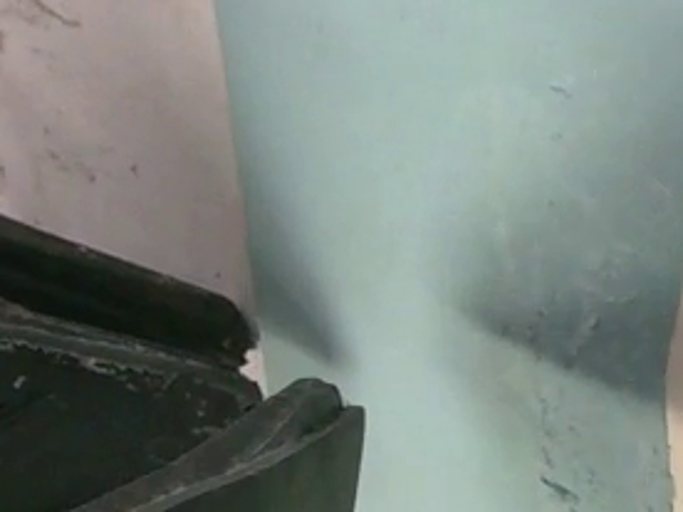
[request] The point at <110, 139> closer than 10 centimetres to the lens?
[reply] no
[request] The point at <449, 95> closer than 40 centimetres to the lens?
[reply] yes
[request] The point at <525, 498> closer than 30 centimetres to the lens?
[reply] yes
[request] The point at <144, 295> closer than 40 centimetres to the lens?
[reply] yes
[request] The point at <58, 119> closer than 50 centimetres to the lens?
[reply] yes
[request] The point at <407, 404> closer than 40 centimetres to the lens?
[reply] yes
